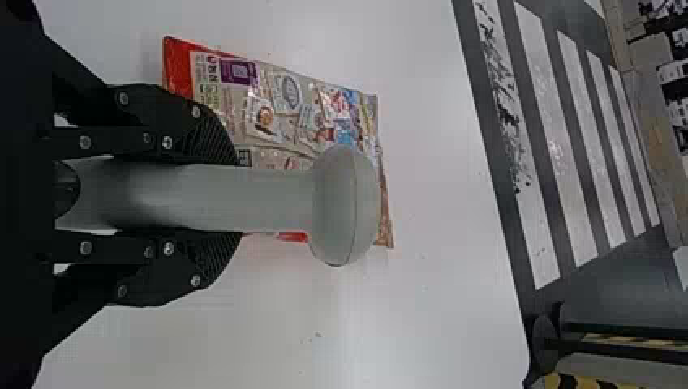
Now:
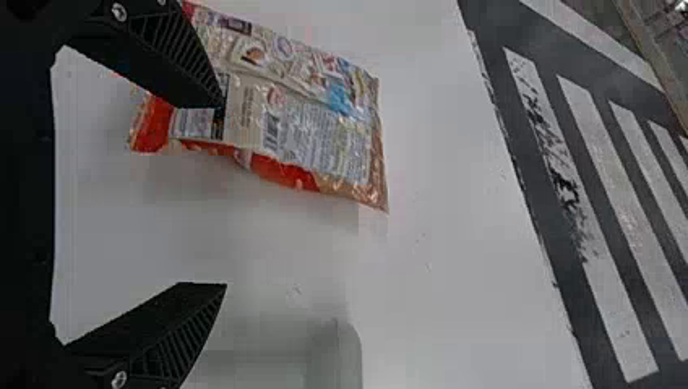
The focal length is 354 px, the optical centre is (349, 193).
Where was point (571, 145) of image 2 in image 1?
[519, 77]
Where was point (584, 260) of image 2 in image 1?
[518, 191]
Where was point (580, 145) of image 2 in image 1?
[526, 77]
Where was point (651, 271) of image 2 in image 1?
[568, 196]
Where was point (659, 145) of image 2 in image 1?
[592, 75]
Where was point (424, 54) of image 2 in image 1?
[416, 47]
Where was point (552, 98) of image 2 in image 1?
[506, 27]
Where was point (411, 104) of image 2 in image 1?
[405, 114]
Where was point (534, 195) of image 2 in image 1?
[482, 131]
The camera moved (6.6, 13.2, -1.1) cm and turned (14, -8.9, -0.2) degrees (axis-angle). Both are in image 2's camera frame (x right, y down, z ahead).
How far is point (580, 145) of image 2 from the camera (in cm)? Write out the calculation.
In image 1: (526, 77)
Lens distortion: small
With the camera's turn undone = (526, 77) rotated by (-14, 8.9, 0.2) degrees = (590, 162)
Shift in y = 162 - 145 = 17 px
Pixels from centre = 162 - 193 = -31 px
Depth = (focal length * move down - pixels from centre * move ahead) / shift = (354 * 13.2 - (-31) * (-1.1)) / 17 = (4672.8 - 34.1) / 17 = 4638.7 / 17 = 272.9 cm
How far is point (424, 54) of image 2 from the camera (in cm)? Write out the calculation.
In image 1: (416, 47)
Lens distortion: small
With the camera's turn undone = (416, 47) rotated by (-14, 8.9, 0.2) degrees = (469, 137)
Shift in y = 137 - 54 = 83 px
Pixels from centre = 137 - 193 = -56 px
Depth = (focal length * move down - pixels from centre * move ahead) / shift = (354 * 13.2 - (-56) * (-1.1)) / 83 = (4672.8 - 61.6) / 83 = 4611.2 / 83 = 55.6 cm
